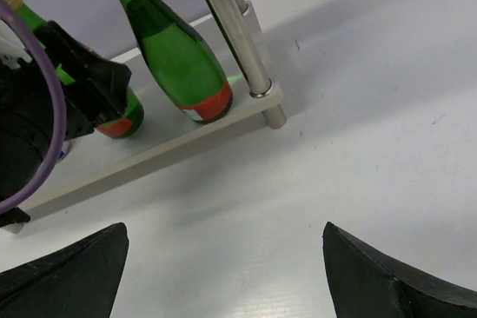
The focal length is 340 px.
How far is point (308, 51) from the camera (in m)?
0.481
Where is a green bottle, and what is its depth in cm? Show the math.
Position in the image: (185, 67)
Endpoints: (146, 62), (195, 32)
Size in pixels = √((195 - 146)² + (62 - 32)²) = 57 px
Physical size ≈ 5.6 cm
Distance from the camera = focal length × physical size / size in pixels = 340 × 5.6 / 57 = 33.4 cm
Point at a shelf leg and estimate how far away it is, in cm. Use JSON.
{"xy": [258, 86], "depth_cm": 37.9}
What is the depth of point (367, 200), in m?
0.357
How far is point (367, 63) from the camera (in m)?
0.433
